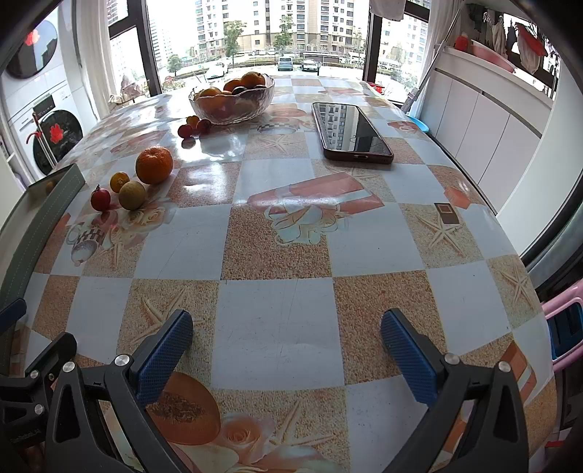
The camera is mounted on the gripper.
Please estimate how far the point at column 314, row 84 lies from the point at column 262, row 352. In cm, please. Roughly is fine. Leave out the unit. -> 51
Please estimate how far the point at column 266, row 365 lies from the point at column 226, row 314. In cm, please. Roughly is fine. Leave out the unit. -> 3
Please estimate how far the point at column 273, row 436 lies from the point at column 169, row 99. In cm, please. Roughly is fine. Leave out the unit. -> 61
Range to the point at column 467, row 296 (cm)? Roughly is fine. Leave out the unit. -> 11
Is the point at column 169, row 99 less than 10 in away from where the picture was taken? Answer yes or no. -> no
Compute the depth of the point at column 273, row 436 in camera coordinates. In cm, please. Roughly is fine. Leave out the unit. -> 8
